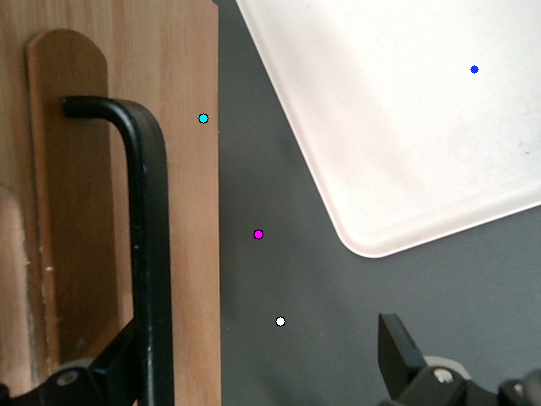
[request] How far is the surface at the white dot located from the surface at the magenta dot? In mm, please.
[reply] Approx. 102 mm.
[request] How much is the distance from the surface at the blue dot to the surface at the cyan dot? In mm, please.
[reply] Approx. 250 mm.
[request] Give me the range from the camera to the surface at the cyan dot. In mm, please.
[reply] Approx. 196 mm.
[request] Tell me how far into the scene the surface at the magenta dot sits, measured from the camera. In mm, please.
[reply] Approx. 420 mm.
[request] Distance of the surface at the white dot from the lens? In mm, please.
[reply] Approx. 429 mm.
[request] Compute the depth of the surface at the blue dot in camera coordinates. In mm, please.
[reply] Approx. 311 mm.
